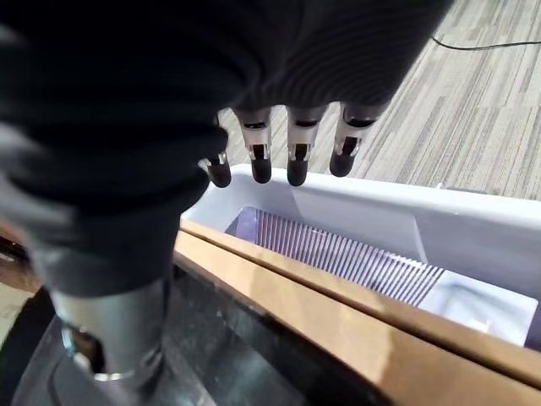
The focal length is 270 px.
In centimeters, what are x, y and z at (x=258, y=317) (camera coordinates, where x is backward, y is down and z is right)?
(-10.0, 3.8, 0.0)

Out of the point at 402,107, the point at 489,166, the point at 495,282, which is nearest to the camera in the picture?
the point at 495,282

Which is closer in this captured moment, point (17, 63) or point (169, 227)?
point (17, 63)

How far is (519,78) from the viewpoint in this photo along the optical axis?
717mm

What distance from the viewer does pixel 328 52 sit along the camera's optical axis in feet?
0.224

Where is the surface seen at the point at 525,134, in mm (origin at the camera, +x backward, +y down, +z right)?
(-638, -196, 645)

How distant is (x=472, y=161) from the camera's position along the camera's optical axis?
2.203 ft

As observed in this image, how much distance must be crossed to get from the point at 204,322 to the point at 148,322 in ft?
0.118

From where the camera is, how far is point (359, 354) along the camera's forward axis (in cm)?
7.7

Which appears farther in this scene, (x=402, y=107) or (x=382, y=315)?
(x=402, y=107)

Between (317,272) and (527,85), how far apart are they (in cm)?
98.7

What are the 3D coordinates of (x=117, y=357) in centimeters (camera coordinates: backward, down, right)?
(-7.8, 4.1, -4.1)

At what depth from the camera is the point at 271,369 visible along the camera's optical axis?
0.090 metres

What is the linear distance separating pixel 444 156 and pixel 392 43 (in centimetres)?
80.5

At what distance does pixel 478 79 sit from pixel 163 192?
3.460ft

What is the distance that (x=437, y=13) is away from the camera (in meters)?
0.065

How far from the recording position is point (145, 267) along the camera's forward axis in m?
0.067

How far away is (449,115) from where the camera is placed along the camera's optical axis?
76.9 centimetres

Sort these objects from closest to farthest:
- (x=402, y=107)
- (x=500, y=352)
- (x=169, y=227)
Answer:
(x=169, y=227) < (x=500, y=352) < (x=402, y=107)

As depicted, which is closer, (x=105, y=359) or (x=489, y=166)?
(x=105, y=359)

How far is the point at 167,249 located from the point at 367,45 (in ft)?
0.239

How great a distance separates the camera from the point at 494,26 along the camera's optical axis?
2.776ft
